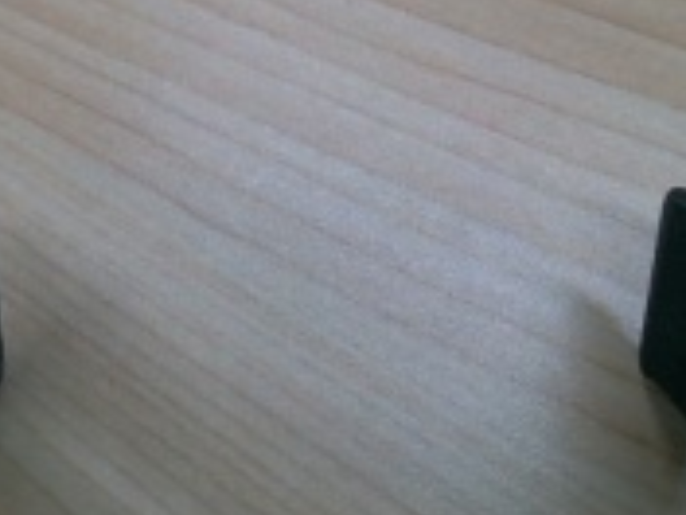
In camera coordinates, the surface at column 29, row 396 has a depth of 3.8 in.
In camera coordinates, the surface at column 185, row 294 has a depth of 4.1 in.
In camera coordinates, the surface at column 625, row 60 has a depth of 5.0 in.
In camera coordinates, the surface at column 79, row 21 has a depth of 4.7 in.
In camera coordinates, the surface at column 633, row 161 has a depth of 4.7 in.
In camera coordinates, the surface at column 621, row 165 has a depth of 4.7 in.
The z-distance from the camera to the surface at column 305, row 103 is 4.7 in.
